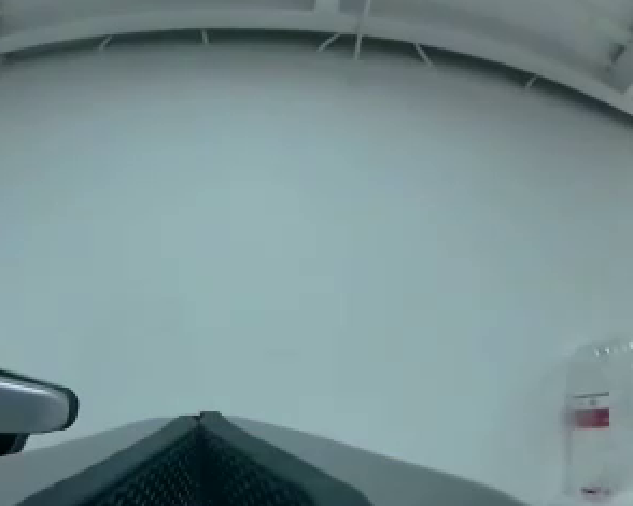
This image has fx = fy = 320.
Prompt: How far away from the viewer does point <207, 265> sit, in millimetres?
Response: 943 millimetres.

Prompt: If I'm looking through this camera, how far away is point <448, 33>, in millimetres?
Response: 1367 millimetres.

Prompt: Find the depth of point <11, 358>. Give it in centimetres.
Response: 67.8 centimetres.

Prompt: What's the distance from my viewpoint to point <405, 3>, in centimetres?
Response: 137.3 centimetres.

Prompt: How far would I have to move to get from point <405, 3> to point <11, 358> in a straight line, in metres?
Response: 2.147 metres.

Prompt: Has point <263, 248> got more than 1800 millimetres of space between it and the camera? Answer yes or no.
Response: No.

